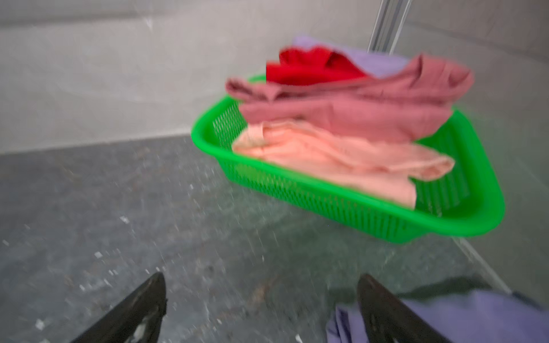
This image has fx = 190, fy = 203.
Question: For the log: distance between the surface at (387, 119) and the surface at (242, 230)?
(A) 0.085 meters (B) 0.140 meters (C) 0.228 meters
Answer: (C) 0.228 meters

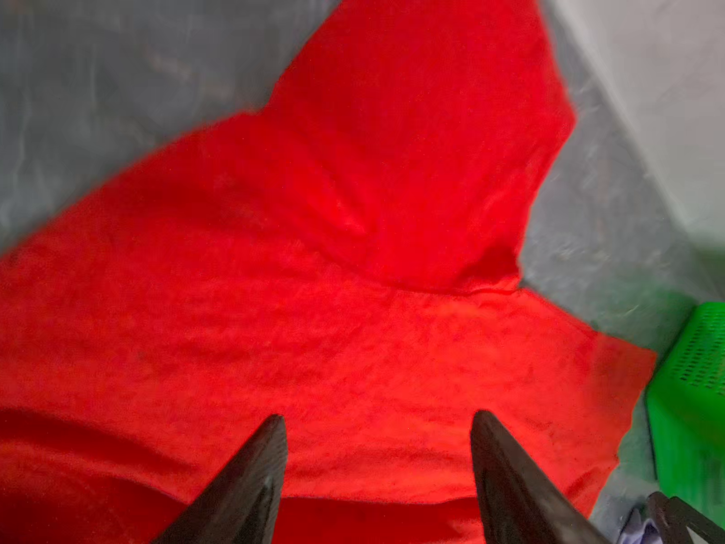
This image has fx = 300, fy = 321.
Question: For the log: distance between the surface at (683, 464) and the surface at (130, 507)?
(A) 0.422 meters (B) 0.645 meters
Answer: (B) 0.645 meters

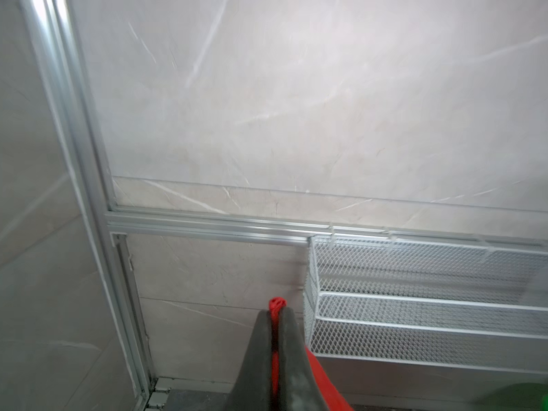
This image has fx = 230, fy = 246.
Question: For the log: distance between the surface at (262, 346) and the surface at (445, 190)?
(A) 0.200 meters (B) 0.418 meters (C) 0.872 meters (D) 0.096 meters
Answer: (B) 0.418 meters

